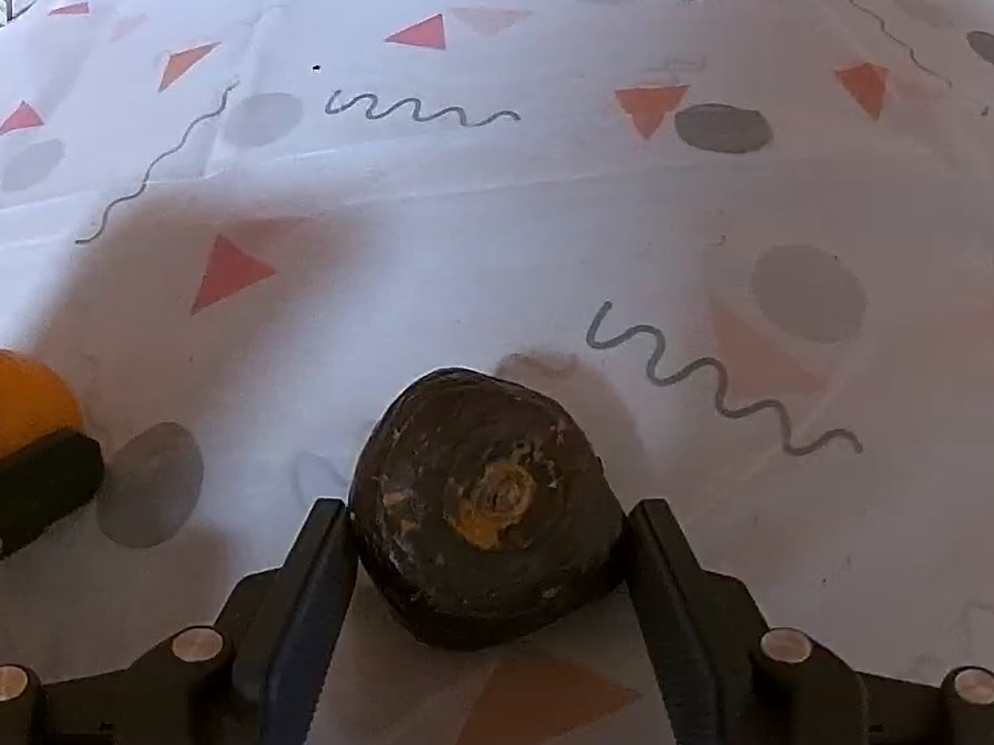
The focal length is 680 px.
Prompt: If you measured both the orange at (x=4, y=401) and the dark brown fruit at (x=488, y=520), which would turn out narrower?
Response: The orange.

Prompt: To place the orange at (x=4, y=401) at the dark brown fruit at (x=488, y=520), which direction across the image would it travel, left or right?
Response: Right.

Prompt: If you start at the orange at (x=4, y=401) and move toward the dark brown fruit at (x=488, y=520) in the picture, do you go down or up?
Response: Down.

